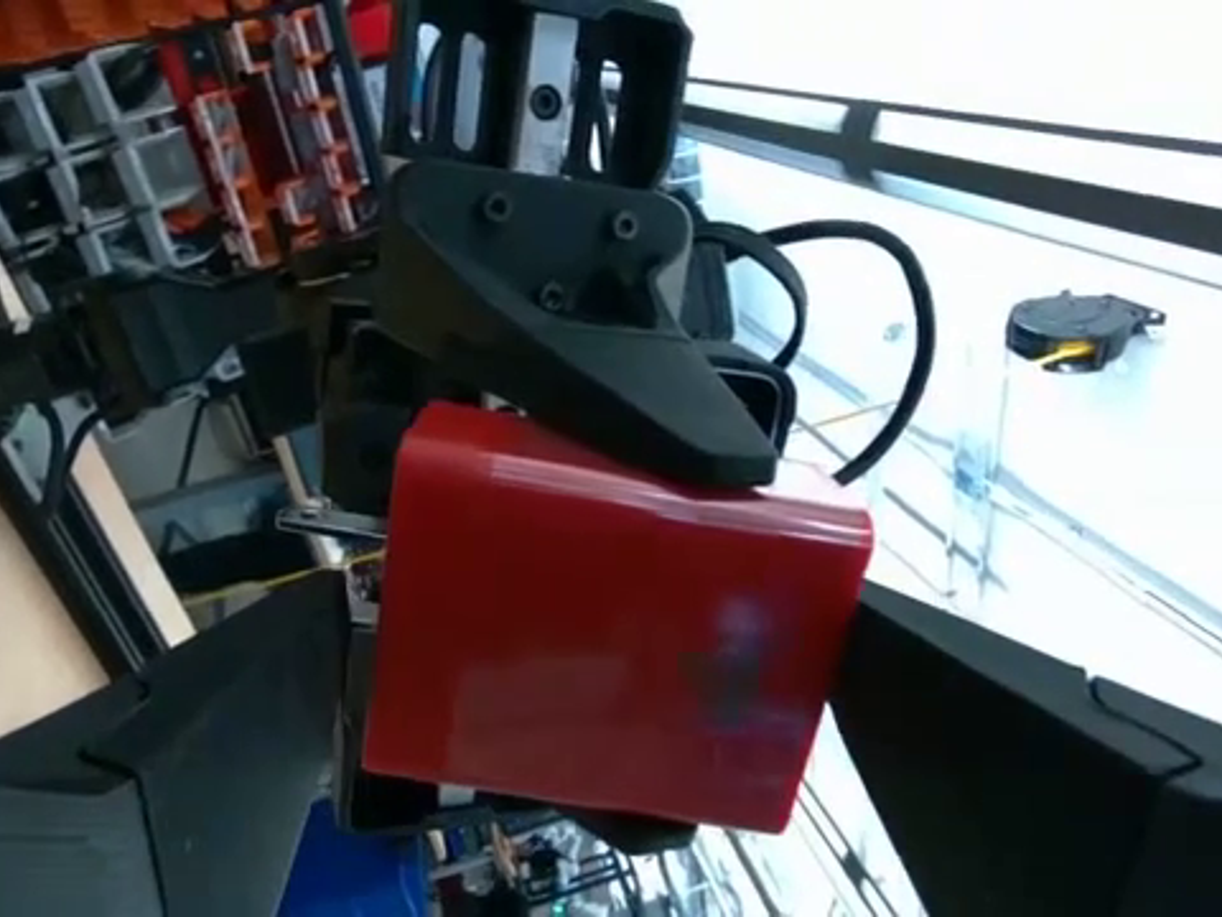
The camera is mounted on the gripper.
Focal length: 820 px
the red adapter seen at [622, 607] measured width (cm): 5.3
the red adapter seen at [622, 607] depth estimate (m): 0.092
